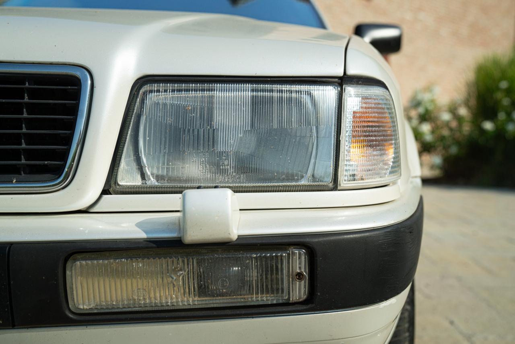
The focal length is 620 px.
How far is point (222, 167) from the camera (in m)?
0.95
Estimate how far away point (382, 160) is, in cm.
97.8
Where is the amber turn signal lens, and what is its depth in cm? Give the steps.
Position in the image: (369, 138)
Endpoints: (367, 86), (369, 185)
Span in pixels = √((369 − 367)² + (185 − 86)²) = 99 px
Actual span ≈ 15.7 cm
Distance from the camera = focal length × actual span / span in pixels = 620 × 15.7 / 99 = 98.3 cm
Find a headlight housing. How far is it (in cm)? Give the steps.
Position in the image: (257, 136)
Endpoints: (121, 141), (397, 134)
Span in pixels = √((397 − 121)² + (141 − 134)²) = 276 px
Actual span ≈ 42.8 cm
Distance from the camera = focal length × actual span / span in pixels = 620 × 42.8 / 276 = 96.1 cm
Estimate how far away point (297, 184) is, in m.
0.95
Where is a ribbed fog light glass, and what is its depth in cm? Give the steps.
Position in the image: (186, 277)
Endpoints: (66, 281), (307, 273)
Span in pixels = √((307 − 66)² + (281 − 273)²) = 241 px
Actual span ≈ 34.9 cm
Distance from the camera = focal length × actual span / span in pixels = 620 × 34.9 / 241 = 89.8 cm
